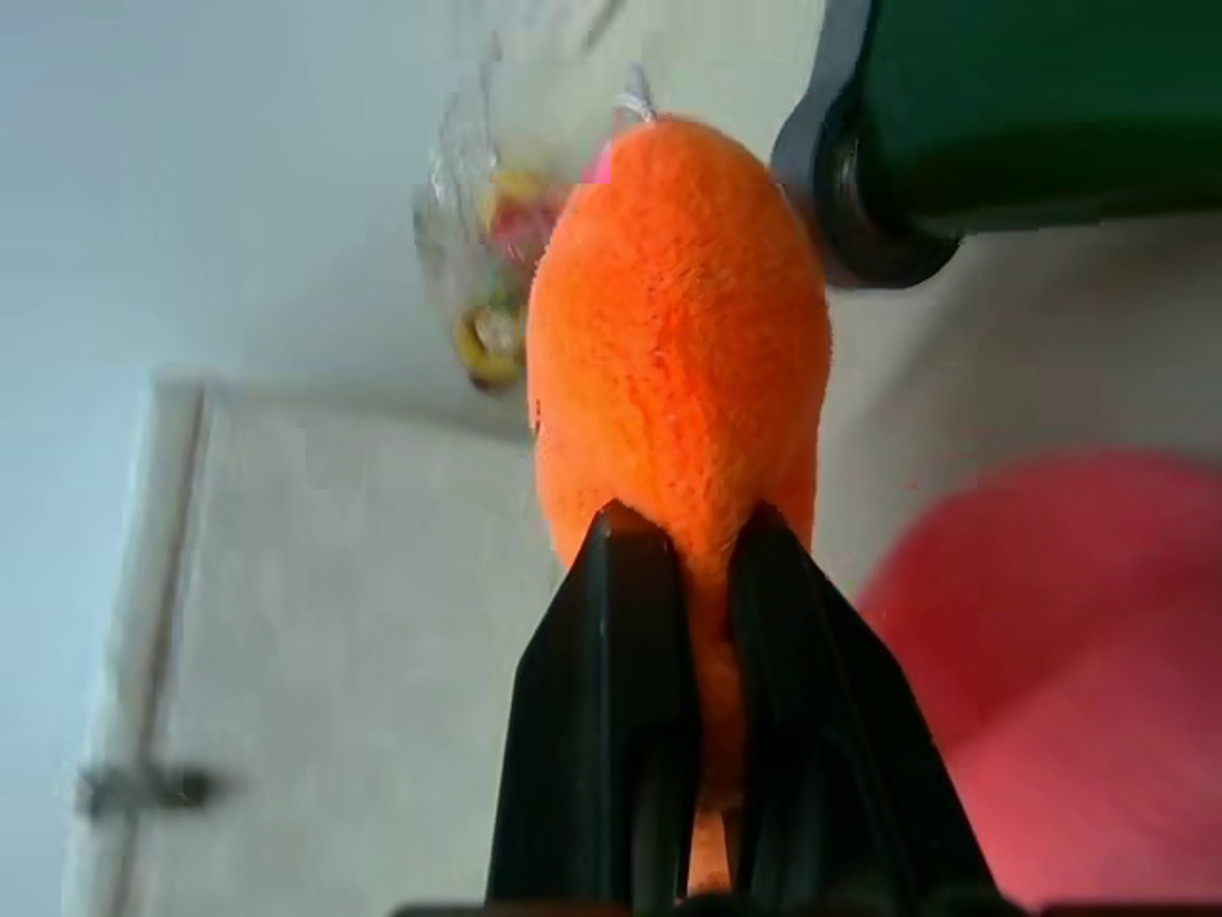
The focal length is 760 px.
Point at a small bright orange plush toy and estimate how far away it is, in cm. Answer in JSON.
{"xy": [680, 339], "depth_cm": 8.0}
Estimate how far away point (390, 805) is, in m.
0.35
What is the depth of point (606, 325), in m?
0.08
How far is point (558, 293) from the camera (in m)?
0.09
